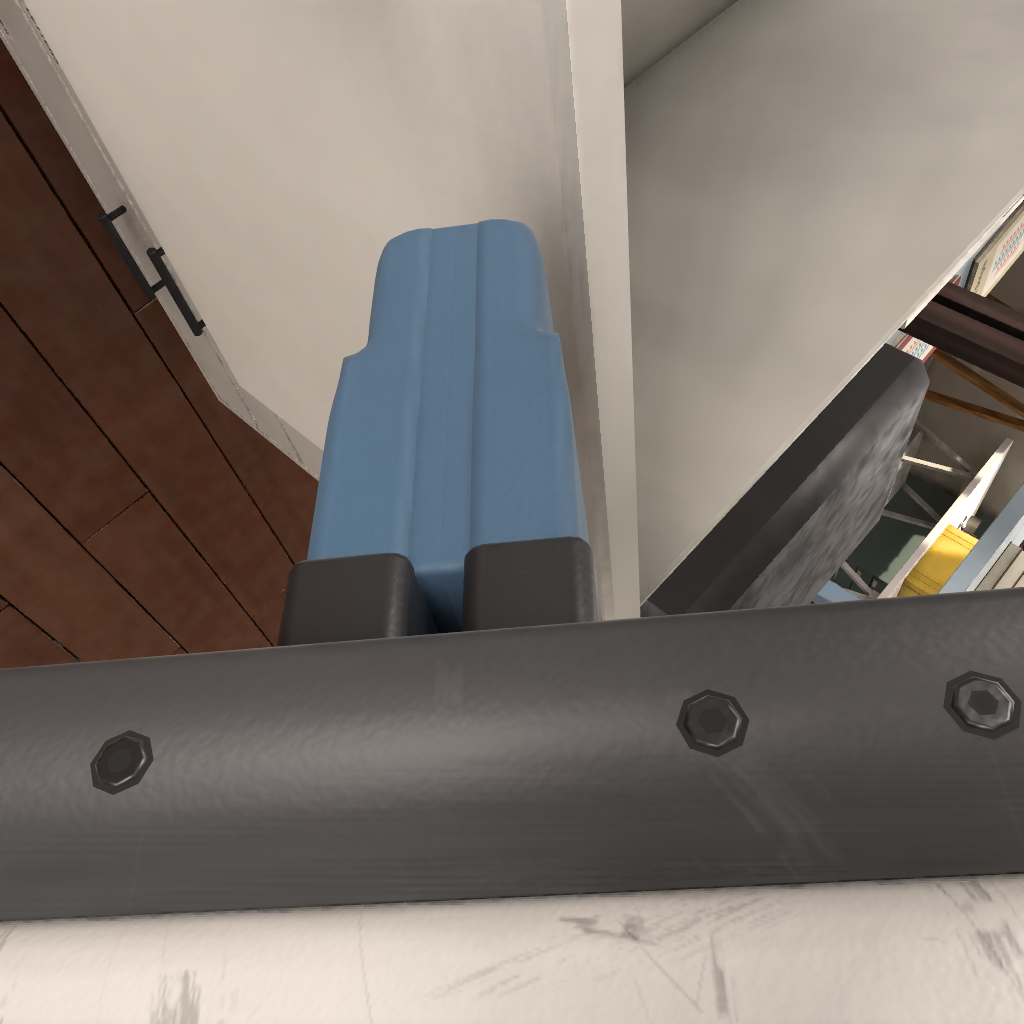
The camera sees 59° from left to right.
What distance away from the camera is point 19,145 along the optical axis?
1025 millimetres

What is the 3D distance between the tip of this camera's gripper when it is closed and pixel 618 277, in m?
0.034

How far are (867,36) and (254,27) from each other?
1.201 feet

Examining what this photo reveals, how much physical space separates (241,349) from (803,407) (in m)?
0.195

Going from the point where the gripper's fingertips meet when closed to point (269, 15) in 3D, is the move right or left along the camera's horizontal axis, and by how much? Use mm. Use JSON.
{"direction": "left", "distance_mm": 37}

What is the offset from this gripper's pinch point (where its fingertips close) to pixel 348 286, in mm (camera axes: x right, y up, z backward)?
(-34, 27, -82)

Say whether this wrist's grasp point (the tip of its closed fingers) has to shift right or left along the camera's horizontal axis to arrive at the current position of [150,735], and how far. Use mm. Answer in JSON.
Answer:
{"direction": "left", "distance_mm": 23}

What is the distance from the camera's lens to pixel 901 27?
427mm

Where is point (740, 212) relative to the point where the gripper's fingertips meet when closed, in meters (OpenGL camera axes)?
(0.097, 0.097, -0.241)

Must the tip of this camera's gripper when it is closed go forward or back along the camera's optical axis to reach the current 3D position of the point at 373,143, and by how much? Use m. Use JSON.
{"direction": "forward", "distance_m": 0.030}

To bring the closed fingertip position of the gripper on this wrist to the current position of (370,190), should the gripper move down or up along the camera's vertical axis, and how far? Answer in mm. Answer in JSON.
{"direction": "up", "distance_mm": 36}

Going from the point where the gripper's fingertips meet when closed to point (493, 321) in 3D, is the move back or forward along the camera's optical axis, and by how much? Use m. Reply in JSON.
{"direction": "back", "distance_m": 0.028}

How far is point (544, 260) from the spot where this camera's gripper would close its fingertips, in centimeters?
2.5

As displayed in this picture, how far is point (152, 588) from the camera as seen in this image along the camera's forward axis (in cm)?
154.5

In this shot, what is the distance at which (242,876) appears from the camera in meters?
0.061

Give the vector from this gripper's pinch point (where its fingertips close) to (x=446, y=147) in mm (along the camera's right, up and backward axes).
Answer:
(-6, 33, -15)

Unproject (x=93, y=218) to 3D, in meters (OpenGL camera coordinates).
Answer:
(-0.520, 0.365, -1.132)

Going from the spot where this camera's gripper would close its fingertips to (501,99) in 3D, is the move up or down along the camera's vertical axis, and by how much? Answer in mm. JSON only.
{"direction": "up", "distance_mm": 32}

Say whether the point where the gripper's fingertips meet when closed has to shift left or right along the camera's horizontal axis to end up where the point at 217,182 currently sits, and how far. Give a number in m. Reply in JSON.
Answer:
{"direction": "left", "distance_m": 0.069}
